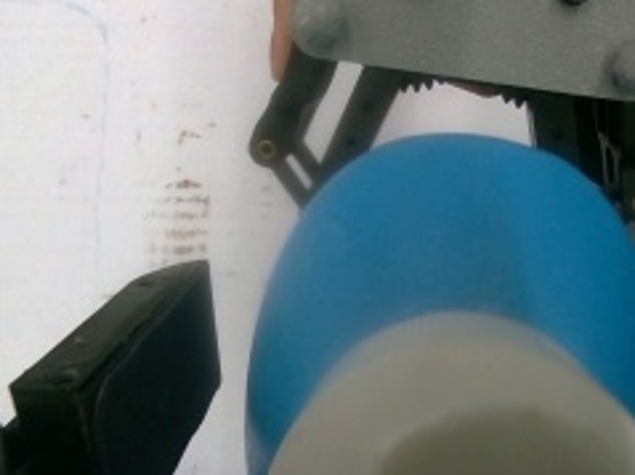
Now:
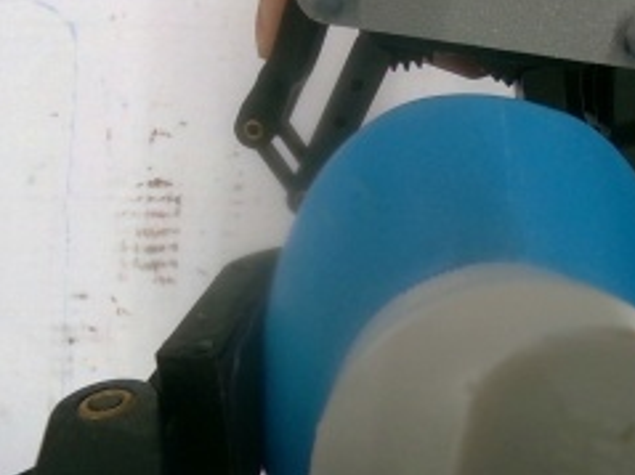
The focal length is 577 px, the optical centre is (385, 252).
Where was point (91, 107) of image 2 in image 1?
[122, 108]
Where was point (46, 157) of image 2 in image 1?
[77, 159]
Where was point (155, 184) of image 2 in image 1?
[184, 185]
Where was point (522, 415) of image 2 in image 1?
moved
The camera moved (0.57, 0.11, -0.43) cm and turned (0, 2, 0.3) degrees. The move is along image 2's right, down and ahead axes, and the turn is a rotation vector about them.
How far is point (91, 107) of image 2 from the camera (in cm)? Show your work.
Same point in image 1: (122, 108)
Lens distortion: small
Without the rotation = (122, 108) rotated by (0, -2, -0.3) degrees = (97, 107)
Shift in x = 97 - 91 = 6 px, too small to triangulate
Depth by eye ≈ 38.9 cm
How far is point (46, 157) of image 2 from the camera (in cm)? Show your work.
Same point in image 1: (77, 159)
Lens distortion: small
Without the rotation = (77, 159) rotated by (0, -2, -0.3) degrees = (50, 159)
Shift in x = 50 - 46 = 4 px, too small to triangulate
Depth by eye ≈ 39.0 cm
